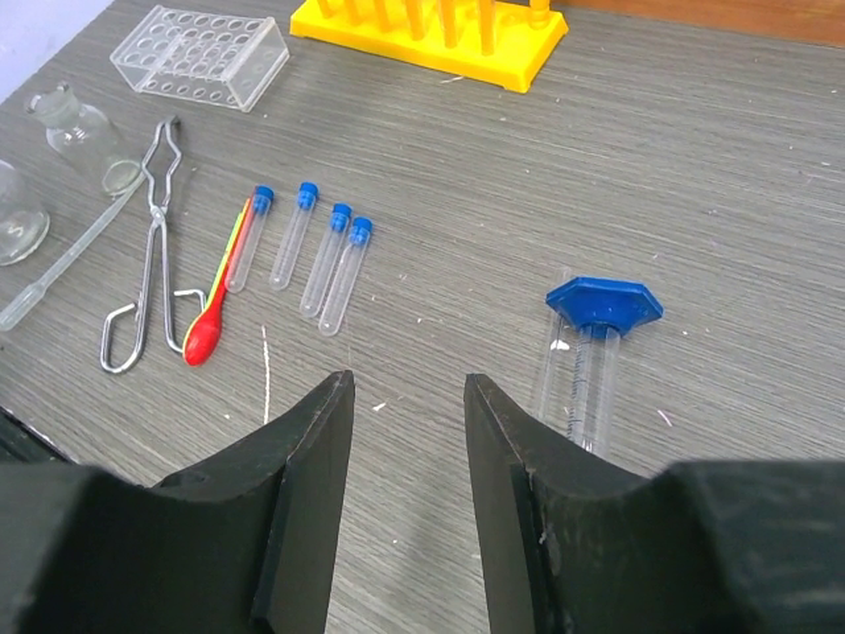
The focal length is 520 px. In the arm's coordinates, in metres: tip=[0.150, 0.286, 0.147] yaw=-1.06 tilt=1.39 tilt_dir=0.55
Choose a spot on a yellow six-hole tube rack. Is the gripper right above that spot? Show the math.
Yellow six-hole tube rack: pixel (485, 40)
Where the gripper would land: (463, 485)
Offset right in the image: about 0.035 m
Offset up in the image: about 0.312 m
Image right, in the arm's axes = (cos(yaw), sin(yaw)) = (cos(-1.06), sin(-1.06)) = (0.489, -0.872)
Image up, in the arm's axes = (-sin(yaw), cos(yaw)) = (0.872, 0.489)
Move = offset right * image right + offset up * image up = 0.035 * (0.489, -0.872) + 0.312 * (0.872, 0.489) = (0.289, 0.122) m
Target = tip + move = (0.150, 0.286) + (0.289, 0.122) = (0.439, 0.408) m
Length of the move = sqrt(0.289^2 + 0.122^2) = 0.314 m
Lined up (within 0.02 m)? 0.314 >= 0.02, so no
